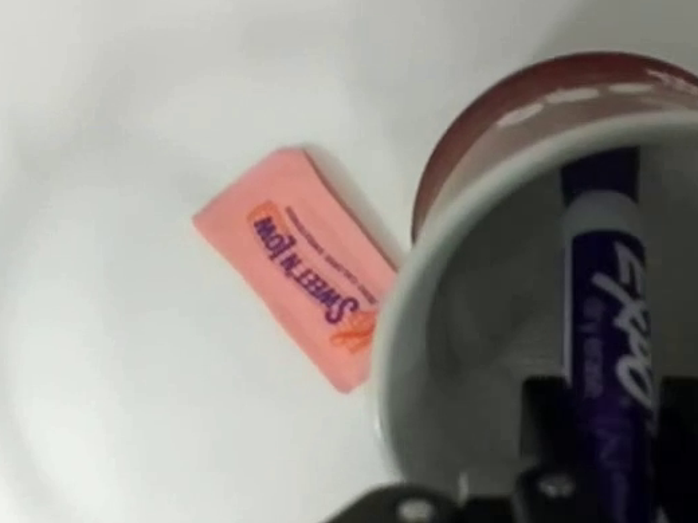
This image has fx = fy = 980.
**Question:** does the camera sit more than 7.2 cm from the purple Expo marker @ 603,313
Write 1 for yes and 0 for no.
**Answer:** 1

**Question:** does the camera sit more than 60 cm from point 118,7
Write 1 for yes and 0 for no.
**Answer:** 0

**Question:** does the camera sit more than 64 cm from point 353,472
Write 1 for yes and 0 for no.
**Answer:** 0

**Question:** does the camera sit more than 40 cm from point 113,152
Write 1 for yes and 0 for no.
**Answer:** 0

